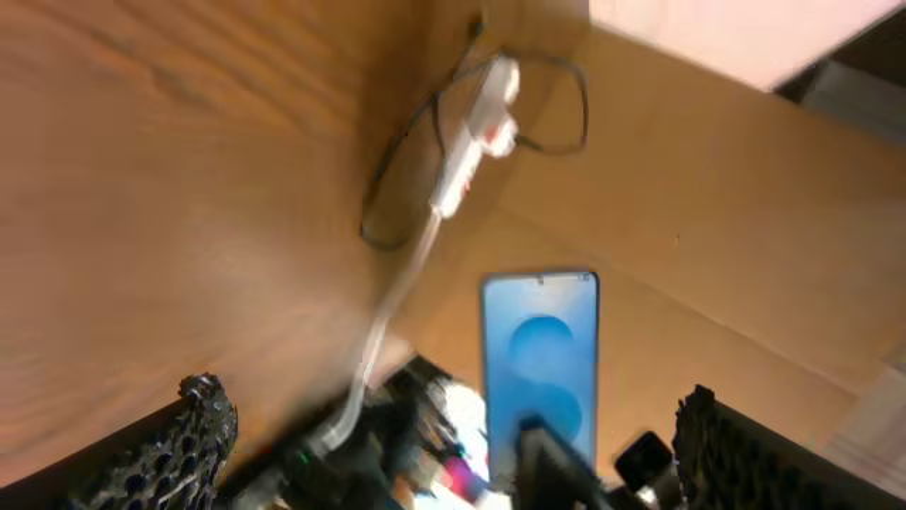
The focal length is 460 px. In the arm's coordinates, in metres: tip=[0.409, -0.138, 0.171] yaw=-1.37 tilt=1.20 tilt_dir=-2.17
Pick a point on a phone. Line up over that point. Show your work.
Phone: at (540, 305)
Spot straight below the gripper: left of the picture
Offset right in the picture ~ 0.091 m
Offset up in the picture ~ -0.179 m
Picture right, in the arm's axes = (cos(yaw), sin(yaw)) = (cos(-1.37), sin(-1.37)) = (0.199, -0.980)
Picture up, in the arm's axes = (-sin(yaw), cos(yaw)) = (0.980, 0.199)
Move = offset right * picture right + offset up * picture up = 0.091 * (0.199, -0.980) + (-0.179) * (0.980, 0.199) = (-0.157, -0.125) m
New position = tip + move = (0.409, -0.138) + (-0.157, -0.125) = (0.252, -0.263) m
Distance to move = sqrt((-0.157)**2 + (-0.125)**2) = 0.201 m
Lined up before moving (within 0.02 m)? 0.201 >= 0.02, so no
